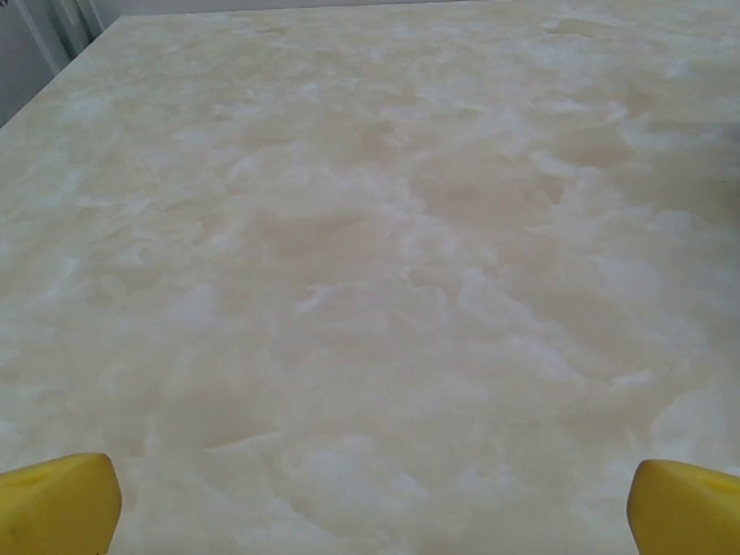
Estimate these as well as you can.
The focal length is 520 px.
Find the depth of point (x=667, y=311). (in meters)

0.188 meters, roughly.

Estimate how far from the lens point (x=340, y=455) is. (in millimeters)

160 millimeters, roughly.

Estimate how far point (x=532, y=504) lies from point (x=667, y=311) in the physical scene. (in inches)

I get 3.6 inches.

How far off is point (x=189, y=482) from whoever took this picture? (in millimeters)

The depth is 158 millimeters.

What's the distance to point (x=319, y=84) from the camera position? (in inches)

I'd estimate 12.9 inches.

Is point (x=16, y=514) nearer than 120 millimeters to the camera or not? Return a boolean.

true

